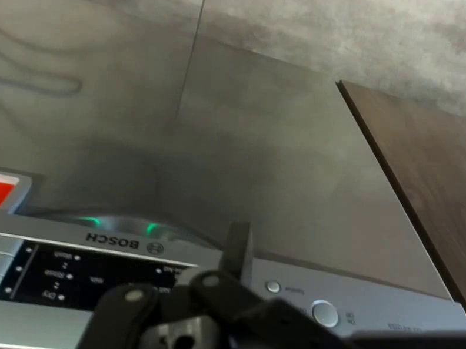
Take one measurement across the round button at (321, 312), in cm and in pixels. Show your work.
Actual size ≈ 2.2 cm
Edge pixels: (311, 307), (338, 320)
Size in pixels = sqrt((338 - 311)^2 + (320 - 307)^2) = 30 px
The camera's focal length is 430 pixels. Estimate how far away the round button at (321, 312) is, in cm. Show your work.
Distance = focal length * actual size / size in pixels = 430 * 2.2 / 30 = 31.5 cm
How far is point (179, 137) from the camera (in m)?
0.484
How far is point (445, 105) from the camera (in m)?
1.073
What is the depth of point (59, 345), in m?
0.236
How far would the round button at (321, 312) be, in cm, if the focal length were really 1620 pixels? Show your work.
Distance = focal length * actual size / size in pixels = 1620 * 2.2 / 30 = 118.8 cm
